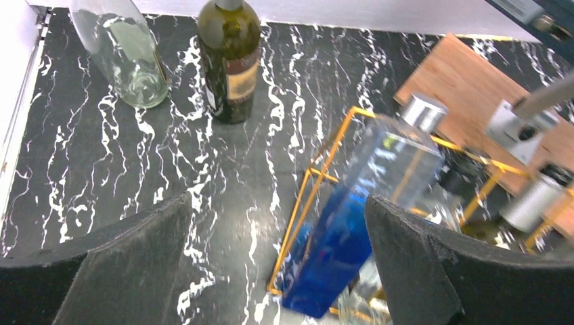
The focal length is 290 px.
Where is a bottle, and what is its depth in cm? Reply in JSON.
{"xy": [228, 20], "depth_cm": 30.1}
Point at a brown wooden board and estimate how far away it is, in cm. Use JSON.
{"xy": [455, 77], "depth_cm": 58.2}
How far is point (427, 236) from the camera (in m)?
0.089
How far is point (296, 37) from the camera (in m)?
0.571
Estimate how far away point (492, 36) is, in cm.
65.3
